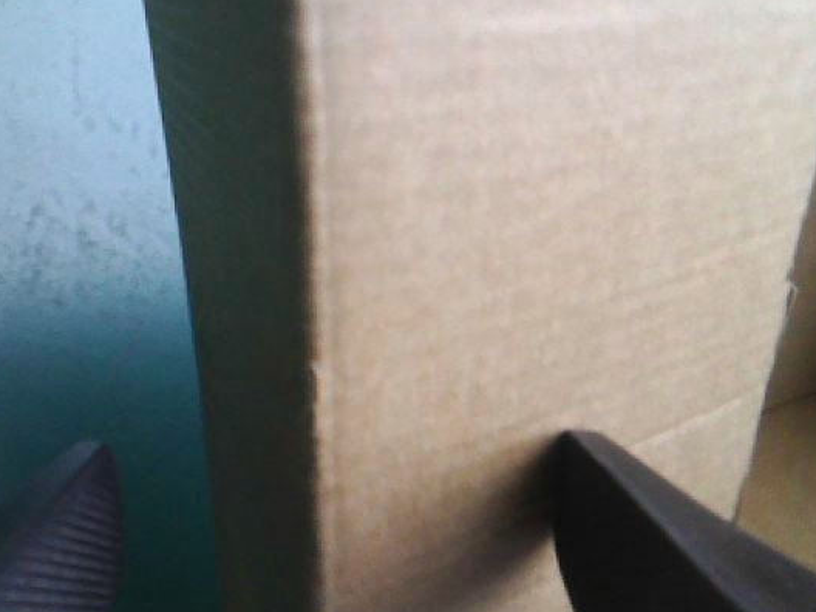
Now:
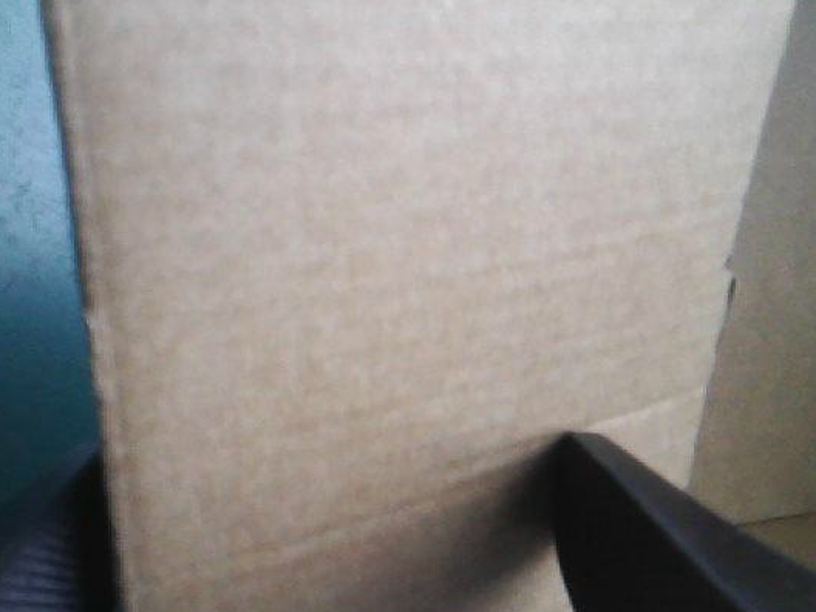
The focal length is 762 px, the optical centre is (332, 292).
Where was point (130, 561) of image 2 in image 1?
moved
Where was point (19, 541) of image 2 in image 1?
on the gripper
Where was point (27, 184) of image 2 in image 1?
out of view
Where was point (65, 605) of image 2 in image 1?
on the gripper
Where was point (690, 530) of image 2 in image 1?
on the gripper
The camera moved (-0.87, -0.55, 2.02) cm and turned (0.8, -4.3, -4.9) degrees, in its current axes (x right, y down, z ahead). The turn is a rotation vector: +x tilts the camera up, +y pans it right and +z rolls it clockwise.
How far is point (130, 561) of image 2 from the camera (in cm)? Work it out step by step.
Match in image 1: it moved, so can't triangulate
Depth ≈ 8.7 cm
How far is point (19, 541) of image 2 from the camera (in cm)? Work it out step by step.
Match in image 1: it moves with the camera, so can't triangulate
Depth ≈ 8.7 cm
